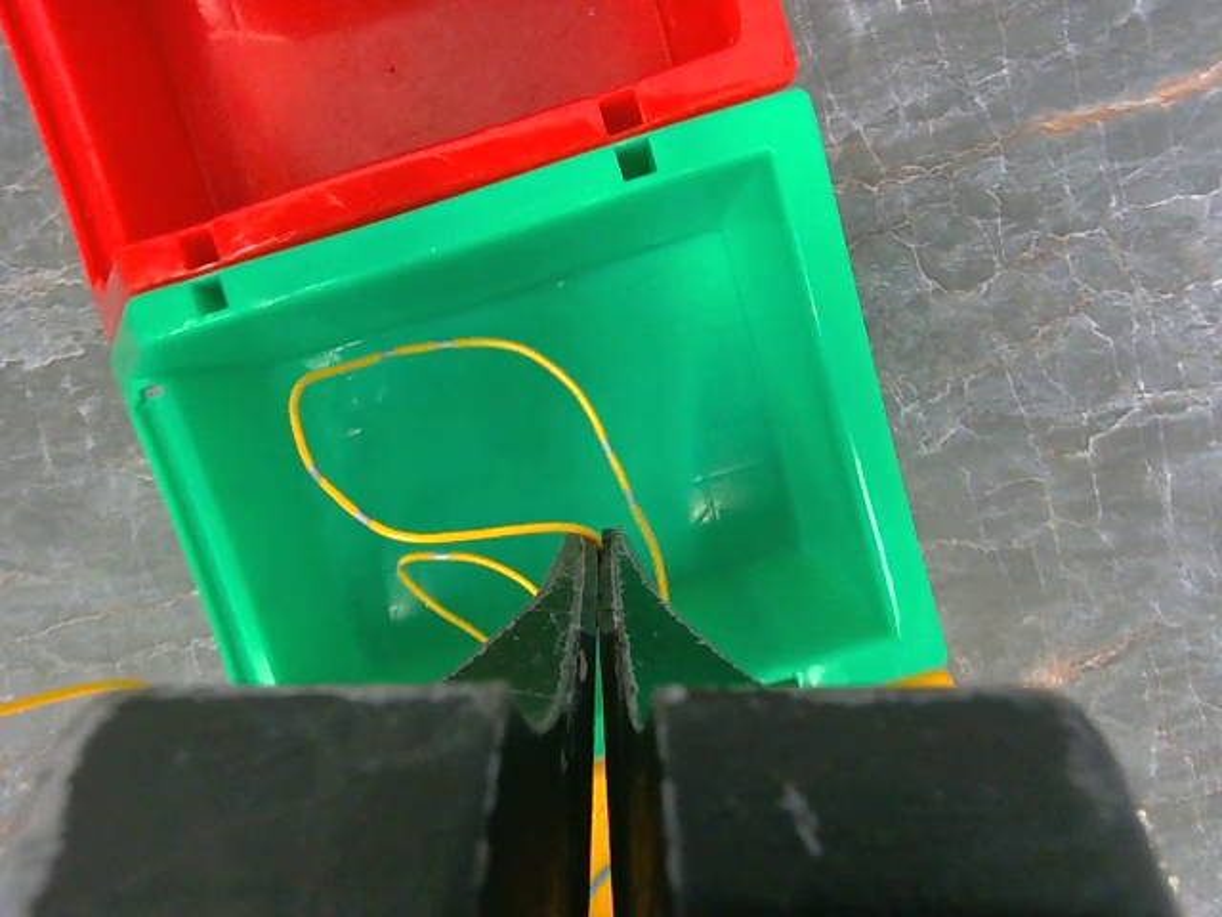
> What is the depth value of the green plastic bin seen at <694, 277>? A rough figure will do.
218 millimetres
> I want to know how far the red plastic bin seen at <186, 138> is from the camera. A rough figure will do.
214 millimetres
